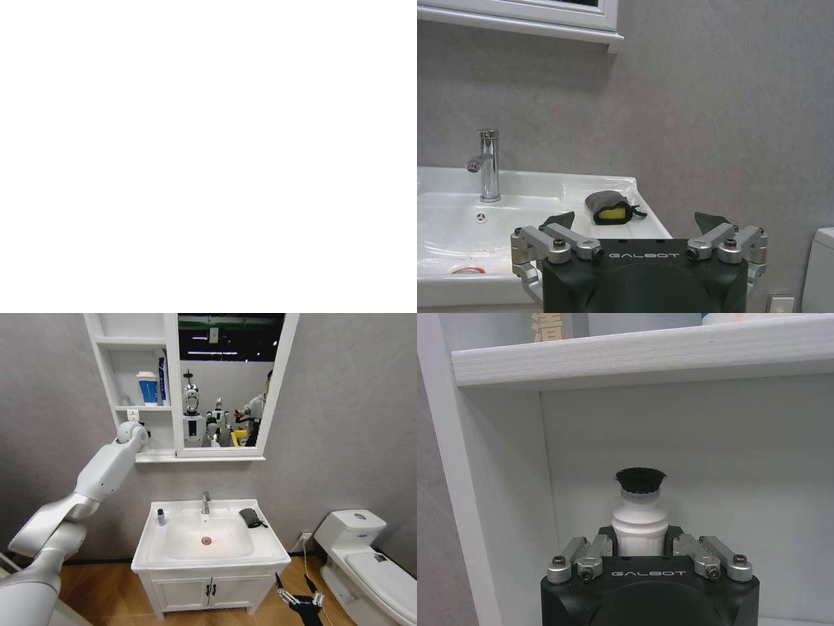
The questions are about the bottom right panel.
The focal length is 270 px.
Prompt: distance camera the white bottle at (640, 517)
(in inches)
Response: about 7.1 in

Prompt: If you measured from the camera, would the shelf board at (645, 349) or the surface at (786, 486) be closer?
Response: the shelf board at (645, 349)

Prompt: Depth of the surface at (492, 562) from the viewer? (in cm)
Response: about 16.4 cm

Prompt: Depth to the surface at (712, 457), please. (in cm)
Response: about 20.9 cm

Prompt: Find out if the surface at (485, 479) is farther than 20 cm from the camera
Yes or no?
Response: no

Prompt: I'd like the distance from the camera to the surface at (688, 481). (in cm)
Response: about 21.7 cm

